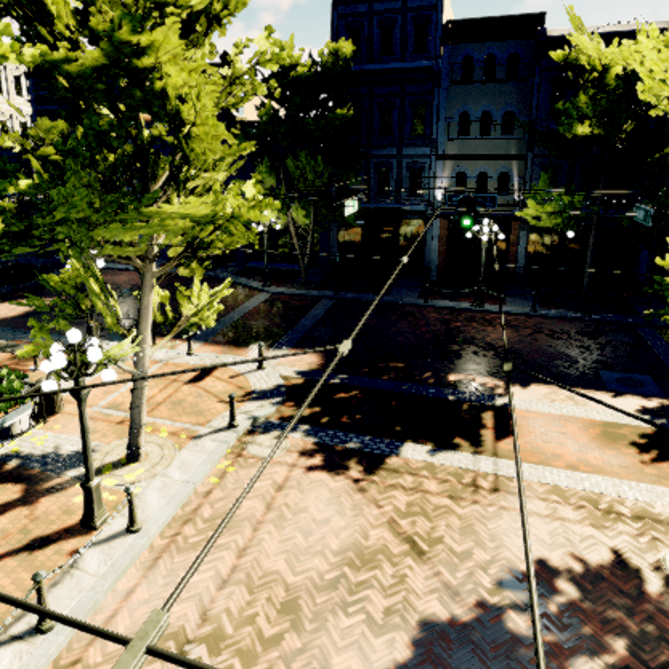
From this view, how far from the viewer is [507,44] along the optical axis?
871 inches

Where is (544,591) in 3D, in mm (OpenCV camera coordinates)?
(3217, 3888, 8863)

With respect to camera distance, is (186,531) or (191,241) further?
(186,531)

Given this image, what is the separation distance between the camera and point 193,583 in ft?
28.5

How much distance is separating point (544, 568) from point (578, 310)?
14.9m

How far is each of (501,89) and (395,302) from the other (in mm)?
11075

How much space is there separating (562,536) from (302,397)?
275 inches

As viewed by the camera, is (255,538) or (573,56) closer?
(255,538)

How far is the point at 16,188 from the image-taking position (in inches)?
234

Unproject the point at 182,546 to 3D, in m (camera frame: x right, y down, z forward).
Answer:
(-2.70, 3.61, 9.40)

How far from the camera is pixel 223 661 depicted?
7.54 meters

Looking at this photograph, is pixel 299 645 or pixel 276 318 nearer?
pixel 299 645

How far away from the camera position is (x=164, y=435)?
12.3m

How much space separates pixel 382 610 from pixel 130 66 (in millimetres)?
8881

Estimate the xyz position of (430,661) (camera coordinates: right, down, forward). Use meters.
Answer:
(1.25, 4.31, 7.70)

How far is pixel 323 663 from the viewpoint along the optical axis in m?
7.60

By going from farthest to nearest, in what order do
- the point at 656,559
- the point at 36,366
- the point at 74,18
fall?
the point at 36,366 → the point at 656,559 → the point at 74,18

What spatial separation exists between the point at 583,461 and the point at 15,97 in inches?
1497

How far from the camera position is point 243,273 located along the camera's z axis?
27.3 meters

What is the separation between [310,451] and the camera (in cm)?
1217

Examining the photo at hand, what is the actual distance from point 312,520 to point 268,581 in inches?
61.0

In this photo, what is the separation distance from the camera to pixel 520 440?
12.8 m

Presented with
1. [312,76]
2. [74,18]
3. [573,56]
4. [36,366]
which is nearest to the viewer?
[74,18]
